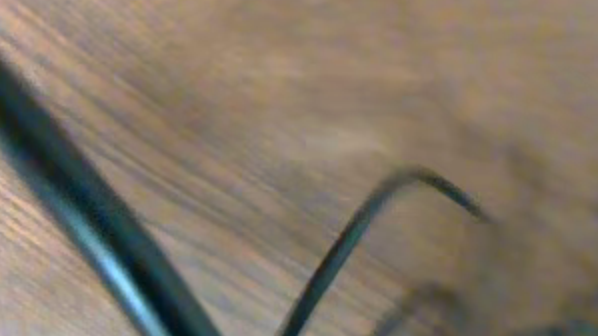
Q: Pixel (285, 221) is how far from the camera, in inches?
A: about 7.6 in
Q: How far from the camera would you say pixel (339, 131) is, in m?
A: about 0.189 m
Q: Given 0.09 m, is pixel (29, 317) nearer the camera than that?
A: no
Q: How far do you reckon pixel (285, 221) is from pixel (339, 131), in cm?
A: about 3.1 cm
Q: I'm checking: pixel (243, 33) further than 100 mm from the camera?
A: yes
